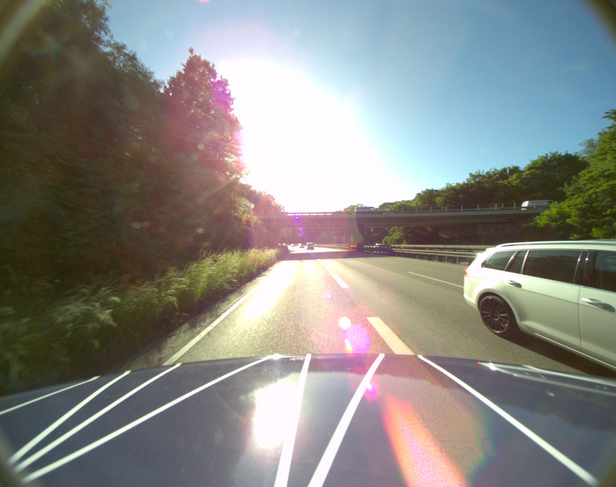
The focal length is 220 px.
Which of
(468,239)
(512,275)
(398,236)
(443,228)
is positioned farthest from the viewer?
(398,236)

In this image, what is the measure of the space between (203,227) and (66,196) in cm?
720

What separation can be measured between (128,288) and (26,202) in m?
3.35

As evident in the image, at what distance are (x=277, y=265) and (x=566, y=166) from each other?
204ft

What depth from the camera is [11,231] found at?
15.1ft

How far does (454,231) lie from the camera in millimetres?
45090

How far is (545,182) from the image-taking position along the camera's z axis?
4309 cm

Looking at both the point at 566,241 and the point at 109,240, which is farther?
the point at 566,241

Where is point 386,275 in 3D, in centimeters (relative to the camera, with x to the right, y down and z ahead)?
(382, 145, 1067)

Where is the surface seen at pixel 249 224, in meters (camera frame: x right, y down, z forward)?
(-6.54, -2.39, 23.80)

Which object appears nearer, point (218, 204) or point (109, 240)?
point (109, 240)

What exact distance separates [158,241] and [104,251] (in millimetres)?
2448

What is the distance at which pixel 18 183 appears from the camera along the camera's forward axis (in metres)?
5.17

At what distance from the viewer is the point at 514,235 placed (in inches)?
1258

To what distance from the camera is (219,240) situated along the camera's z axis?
15.5 meters

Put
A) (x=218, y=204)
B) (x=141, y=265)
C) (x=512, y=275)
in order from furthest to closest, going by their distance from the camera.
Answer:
(x=218, y=204)
(x=141, y=265)
(x=512, y=275)

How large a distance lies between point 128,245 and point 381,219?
35.3 metres

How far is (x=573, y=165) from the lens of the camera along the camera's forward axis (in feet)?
139

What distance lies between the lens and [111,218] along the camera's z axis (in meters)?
7.01

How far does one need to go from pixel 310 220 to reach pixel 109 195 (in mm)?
32425

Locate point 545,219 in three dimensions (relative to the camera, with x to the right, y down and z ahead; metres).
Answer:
(26.70, -3.03, 24.45)

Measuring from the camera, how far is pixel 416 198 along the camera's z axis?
178ft

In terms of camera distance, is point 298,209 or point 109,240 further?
point 298,209
